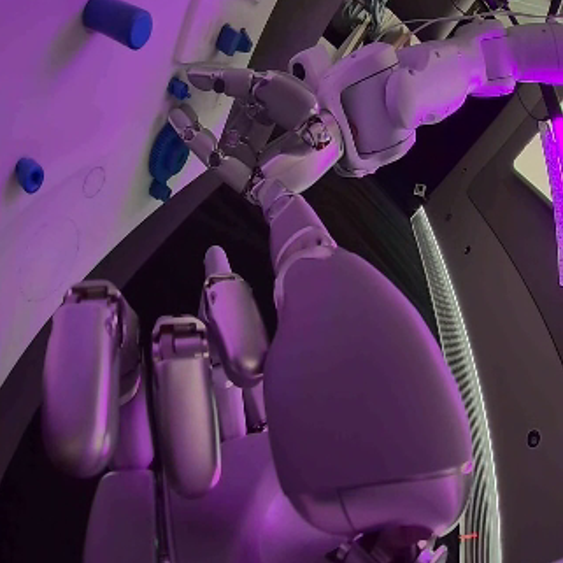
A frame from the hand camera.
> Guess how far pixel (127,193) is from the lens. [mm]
Approximately 209 mm
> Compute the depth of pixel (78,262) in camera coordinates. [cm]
Approximately 17.5 cm
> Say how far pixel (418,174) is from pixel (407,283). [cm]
Approximately 141.1 cm
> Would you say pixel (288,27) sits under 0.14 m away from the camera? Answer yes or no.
No
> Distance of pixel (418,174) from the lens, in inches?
Approximately 99.8 in
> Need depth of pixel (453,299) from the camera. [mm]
Approximately 1821 mm
